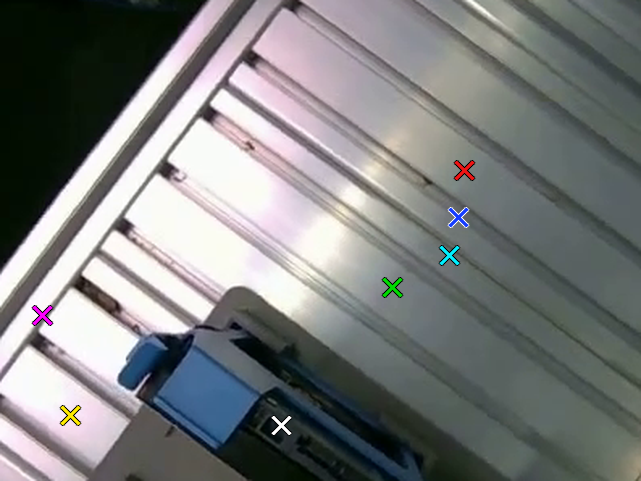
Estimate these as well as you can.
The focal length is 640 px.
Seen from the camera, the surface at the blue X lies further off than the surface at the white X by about 0.163 m.
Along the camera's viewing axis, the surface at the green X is 0.360 m out.
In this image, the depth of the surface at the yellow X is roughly 0.363 m.
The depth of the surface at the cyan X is 0.361 m.
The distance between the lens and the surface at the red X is 0.367 m.
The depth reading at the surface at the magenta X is 0.372 m.
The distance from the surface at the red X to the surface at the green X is 0.079 m.
